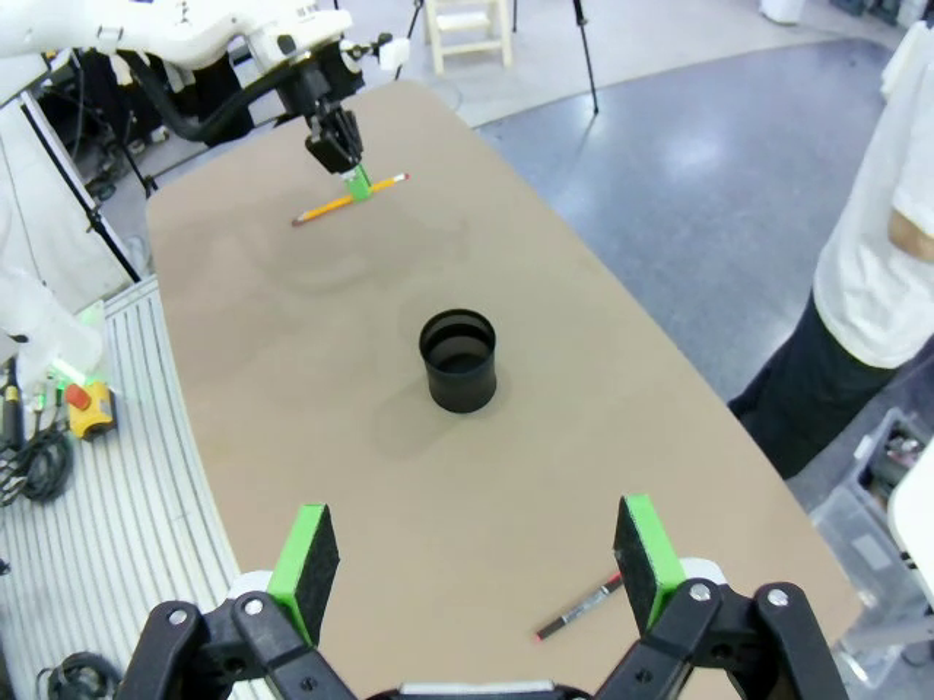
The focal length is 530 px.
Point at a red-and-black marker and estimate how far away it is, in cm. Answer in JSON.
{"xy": [578, 608], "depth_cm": 49.8}
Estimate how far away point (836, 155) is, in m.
2.22
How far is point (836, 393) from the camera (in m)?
0.77
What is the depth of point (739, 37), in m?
2.84
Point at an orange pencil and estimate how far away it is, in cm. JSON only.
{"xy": [302, 219], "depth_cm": 79.8}
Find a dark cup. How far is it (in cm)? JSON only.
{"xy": [458, 339], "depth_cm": 61.1}
